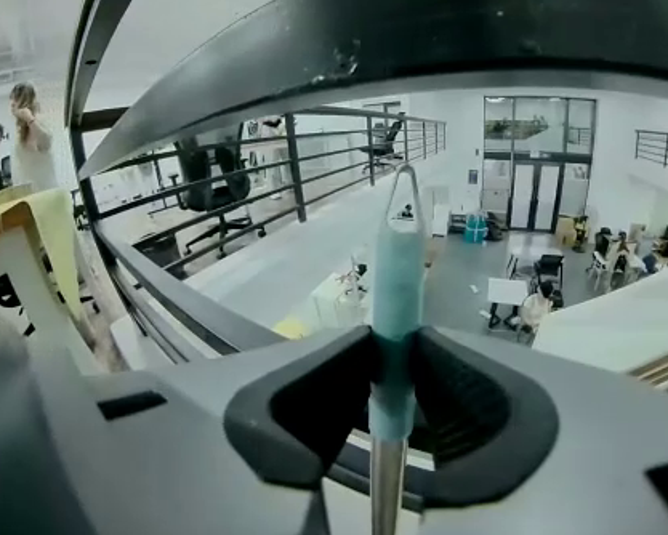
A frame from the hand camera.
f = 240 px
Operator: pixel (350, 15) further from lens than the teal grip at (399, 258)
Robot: Nope.
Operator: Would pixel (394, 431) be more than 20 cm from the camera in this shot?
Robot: Nope.
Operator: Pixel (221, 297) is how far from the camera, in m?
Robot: 1.231 m.
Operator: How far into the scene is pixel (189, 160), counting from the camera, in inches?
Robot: 56.4 in.
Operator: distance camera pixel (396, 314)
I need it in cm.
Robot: 7.9 cm.
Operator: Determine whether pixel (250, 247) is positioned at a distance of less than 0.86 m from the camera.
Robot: Nope.
